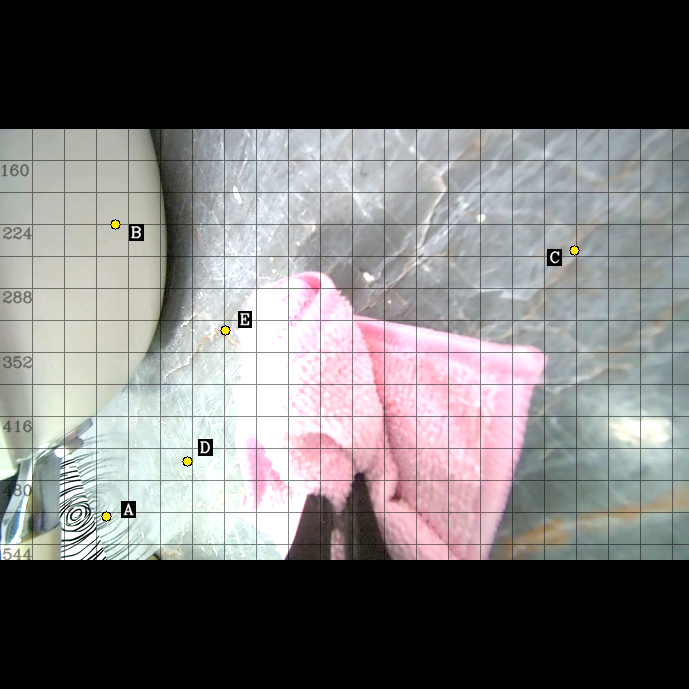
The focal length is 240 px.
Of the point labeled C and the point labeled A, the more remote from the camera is the point labeled A.
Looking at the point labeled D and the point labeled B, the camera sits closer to the point labeled B.
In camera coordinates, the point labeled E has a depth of 5.7 inches.
